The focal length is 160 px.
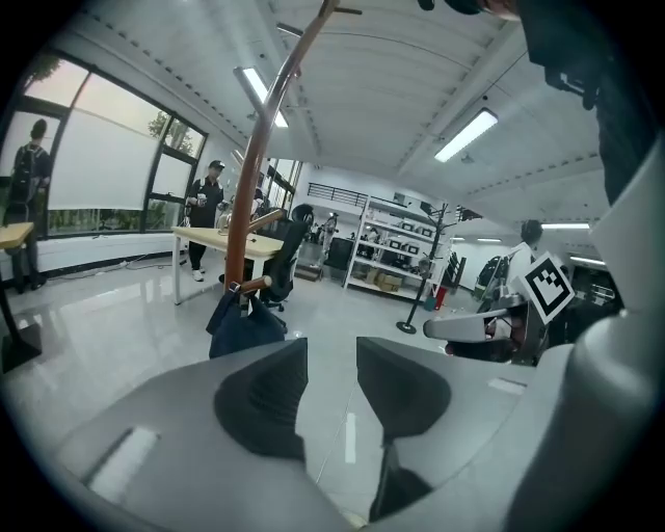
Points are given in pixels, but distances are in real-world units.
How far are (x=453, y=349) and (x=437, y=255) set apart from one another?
372.5 centimetres

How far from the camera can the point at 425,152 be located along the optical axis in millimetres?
2163

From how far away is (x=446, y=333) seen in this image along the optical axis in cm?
16.5

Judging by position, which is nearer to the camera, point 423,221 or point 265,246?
point 265,246

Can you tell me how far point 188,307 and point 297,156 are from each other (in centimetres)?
368.4

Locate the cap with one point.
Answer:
[240, 322]

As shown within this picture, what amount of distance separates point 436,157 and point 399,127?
2.389 ft

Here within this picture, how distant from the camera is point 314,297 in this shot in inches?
91.76

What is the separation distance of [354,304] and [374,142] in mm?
2925

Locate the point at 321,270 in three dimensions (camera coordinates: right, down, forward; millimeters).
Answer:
(-190, 139, 3373)

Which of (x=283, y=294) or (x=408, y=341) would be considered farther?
(x=408, y=341)

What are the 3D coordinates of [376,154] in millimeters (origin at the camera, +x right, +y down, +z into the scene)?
(956, -2276, 2792)

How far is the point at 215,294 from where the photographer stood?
159.1 centimetres

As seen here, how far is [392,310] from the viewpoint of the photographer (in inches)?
98.38

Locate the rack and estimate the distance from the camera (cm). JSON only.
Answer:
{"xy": [242, 197], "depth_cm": 22.7}

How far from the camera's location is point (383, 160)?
2947 millimetres

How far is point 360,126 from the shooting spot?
2.060 m

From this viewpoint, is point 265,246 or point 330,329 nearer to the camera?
point 265,246

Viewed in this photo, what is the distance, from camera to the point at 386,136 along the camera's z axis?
2158 millimetres
